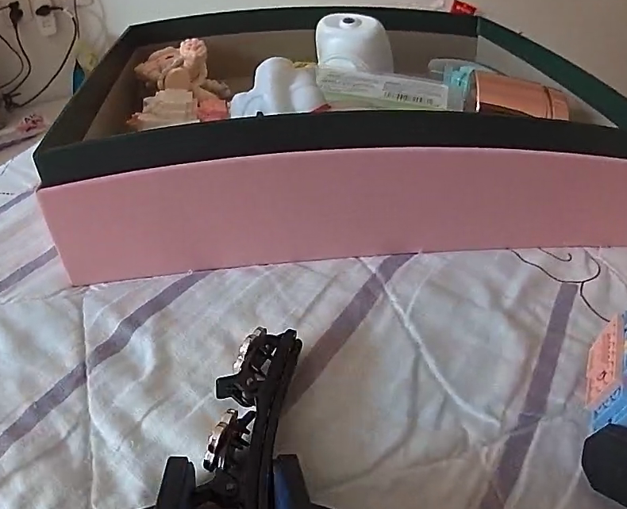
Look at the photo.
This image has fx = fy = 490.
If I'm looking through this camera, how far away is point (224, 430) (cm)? 11.7 centimeters
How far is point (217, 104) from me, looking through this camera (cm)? 26.4 centimeters
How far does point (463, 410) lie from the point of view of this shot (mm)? 136 millimeters
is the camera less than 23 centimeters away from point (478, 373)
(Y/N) Y
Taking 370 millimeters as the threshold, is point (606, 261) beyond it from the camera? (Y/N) N
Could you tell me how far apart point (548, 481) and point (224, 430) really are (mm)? 93 millimeters
